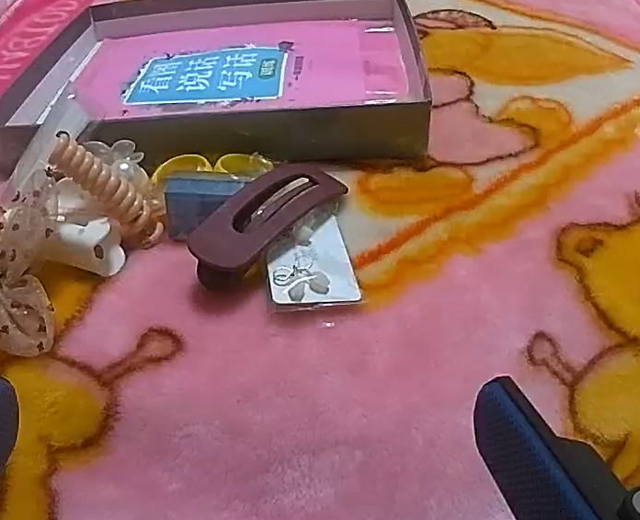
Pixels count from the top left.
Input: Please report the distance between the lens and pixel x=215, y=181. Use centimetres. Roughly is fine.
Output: ~28cm
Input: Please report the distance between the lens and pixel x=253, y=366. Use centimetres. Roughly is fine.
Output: ~24cm
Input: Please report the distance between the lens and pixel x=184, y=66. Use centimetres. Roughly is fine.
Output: ~44cm
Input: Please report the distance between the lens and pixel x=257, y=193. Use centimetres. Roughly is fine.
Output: ~28cm
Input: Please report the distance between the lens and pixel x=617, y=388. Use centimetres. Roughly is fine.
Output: ~23cm
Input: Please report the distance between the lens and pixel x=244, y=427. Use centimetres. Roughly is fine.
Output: ~22cm
